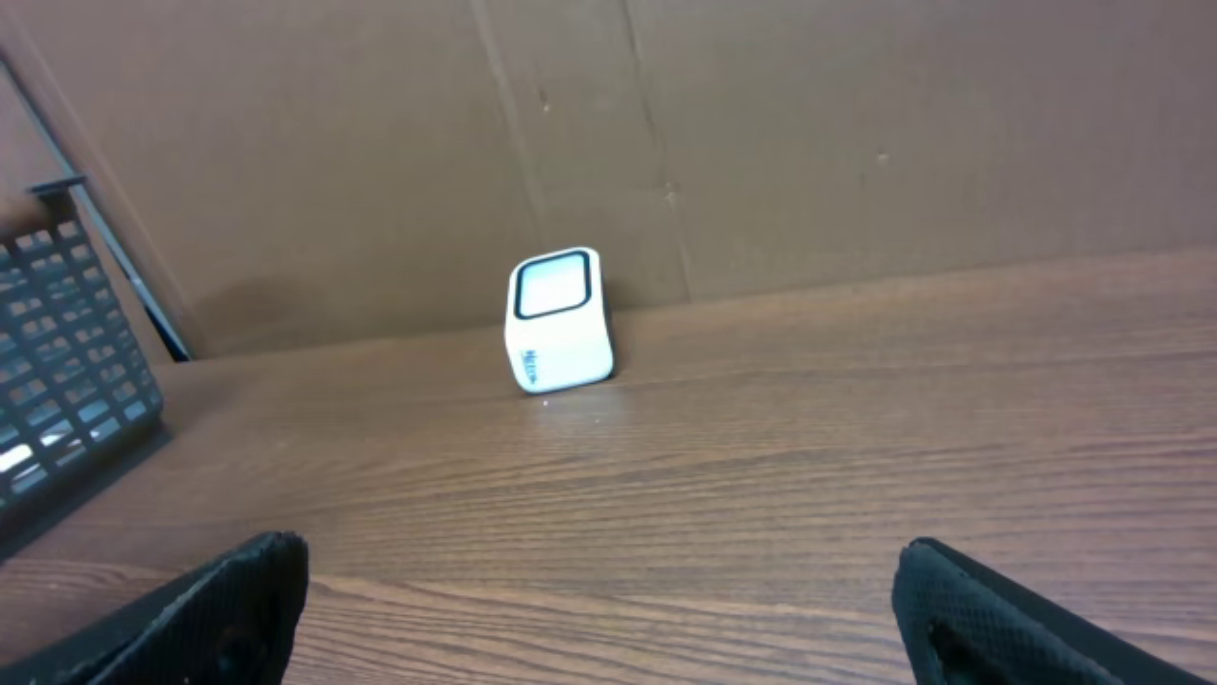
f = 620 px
Q: In the real world, how wide is the small white boxy scanner?
A: Approx. 9.3 centimetres.
Q: Which of these is closer to the viewer: the small white boxy scanner or the brown wood-grain table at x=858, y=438?
A: The brown wood-grain table.
